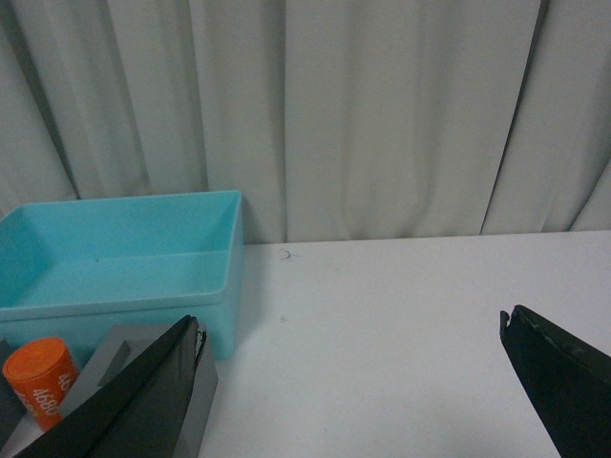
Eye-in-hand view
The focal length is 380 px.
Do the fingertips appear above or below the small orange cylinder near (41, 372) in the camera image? above
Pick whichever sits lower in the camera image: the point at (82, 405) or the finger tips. the point at (82, 405)
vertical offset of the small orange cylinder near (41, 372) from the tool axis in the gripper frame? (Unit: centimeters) down by 18.7
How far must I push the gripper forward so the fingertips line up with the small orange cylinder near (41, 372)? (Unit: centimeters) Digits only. 13.6
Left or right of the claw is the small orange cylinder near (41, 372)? left
